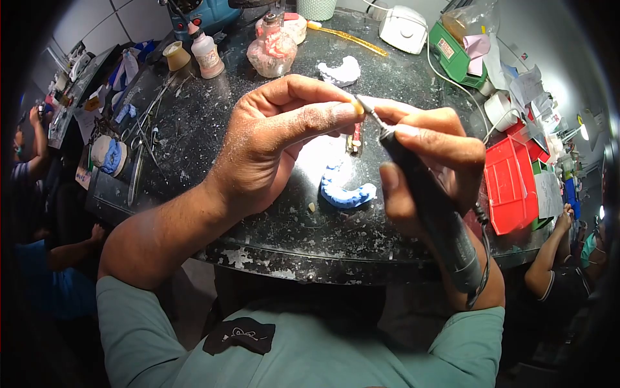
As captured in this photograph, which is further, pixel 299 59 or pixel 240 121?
pixel 299 59

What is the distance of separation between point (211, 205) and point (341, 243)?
0.155 meters

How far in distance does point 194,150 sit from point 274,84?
0.567 feet

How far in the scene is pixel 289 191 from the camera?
0.238 m

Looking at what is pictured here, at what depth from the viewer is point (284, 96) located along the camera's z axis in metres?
0.136

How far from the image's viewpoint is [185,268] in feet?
2.856

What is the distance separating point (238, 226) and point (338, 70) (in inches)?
10.43

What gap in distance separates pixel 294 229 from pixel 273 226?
0.026 metres

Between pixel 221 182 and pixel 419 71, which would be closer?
pixel 221 182

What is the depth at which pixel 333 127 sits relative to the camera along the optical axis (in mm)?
125

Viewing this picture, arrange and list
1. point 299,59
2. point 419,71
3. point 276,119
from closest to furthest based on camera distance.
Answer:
1. point 276,119
2. point 299,59
3. point 419,71

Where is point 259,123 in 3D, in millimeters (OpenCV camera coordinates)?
(-37, -44, 124)

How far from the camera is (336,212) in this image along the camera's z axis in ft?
0.783

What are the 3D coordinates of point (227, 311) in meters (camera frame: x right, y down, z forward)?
(-0.214, 0.295, 0.381)

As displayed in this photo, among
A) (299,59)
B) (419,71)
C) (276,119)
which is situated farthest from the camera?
(419,71)

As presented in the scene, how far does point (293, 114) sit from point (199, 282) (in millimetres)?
1099

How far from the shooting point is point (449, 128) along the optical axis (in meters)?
0.097

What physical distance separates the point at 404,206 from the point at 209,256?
222mm

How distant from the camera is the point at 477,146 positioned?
76 millimetres

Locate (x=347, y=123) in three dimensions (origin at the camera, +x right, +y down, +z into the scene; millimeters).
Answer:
(21, -43, 124)

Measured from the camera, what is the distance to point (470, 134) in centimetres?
30.9

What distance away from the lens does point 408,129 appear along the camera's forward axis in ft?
0.332

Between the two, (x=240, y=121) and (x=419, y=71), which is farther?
(x=419, y=71)
